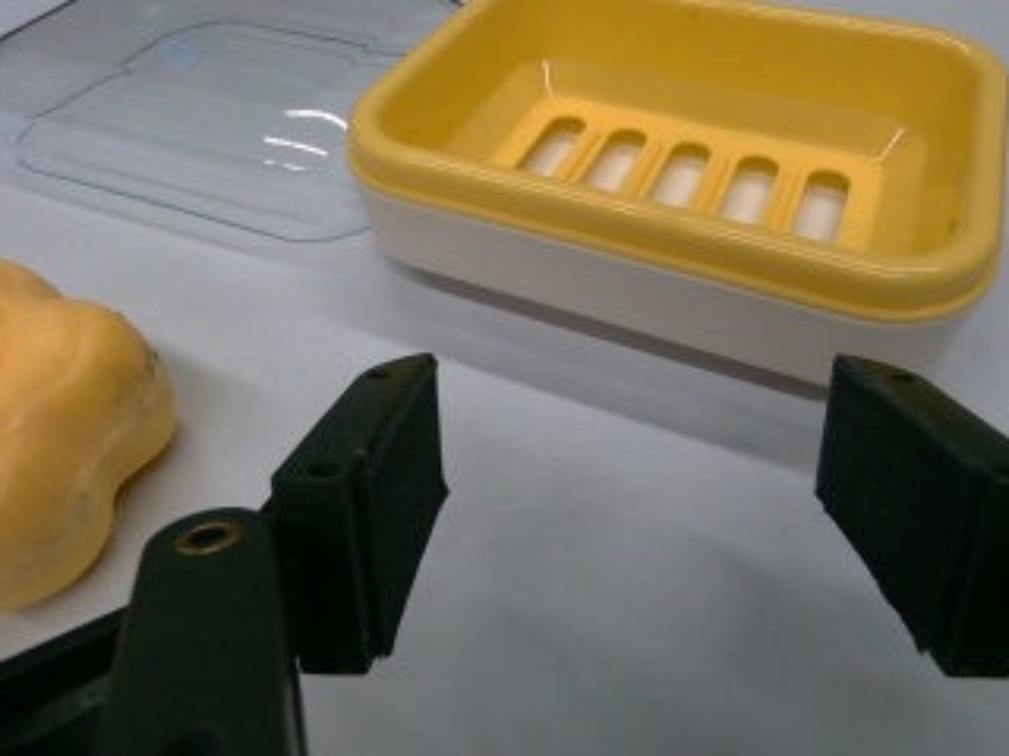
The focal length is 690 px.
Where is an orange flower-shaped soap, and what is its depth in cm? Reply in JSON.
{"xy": [14, 433], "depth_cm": 10.2}
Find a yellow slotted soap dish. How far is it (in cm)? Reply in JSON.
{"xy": [695, 155], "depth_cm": 17.9}
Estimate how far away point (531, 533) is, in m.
0.12
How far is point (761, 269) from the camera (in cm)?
11.7
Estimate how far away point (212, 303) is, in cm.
16.0
